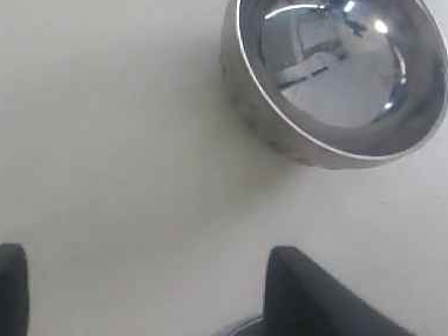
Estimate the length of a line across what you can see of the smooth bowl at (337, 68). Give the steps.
Actual size ≈ 13.0 cm
Edges: (222, 52), (447, 52)
Size in the image = 447 - 222 = 225 px
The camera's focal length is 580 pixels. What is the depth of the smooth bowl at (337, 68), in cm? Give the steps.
Depth = focal length * actual size / size in the image = 580 * 13.0 / 225 = 33.5 cm
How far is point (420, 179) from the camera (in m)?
0.375
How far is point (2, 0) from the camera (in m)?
0.337
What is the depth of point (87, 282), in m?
0.295
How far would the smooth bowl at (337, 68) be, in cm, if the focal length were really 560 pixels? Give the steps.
Depth = focal length * actual size / size in the image = 560 * 13.0 / 225 = 32.4 cm
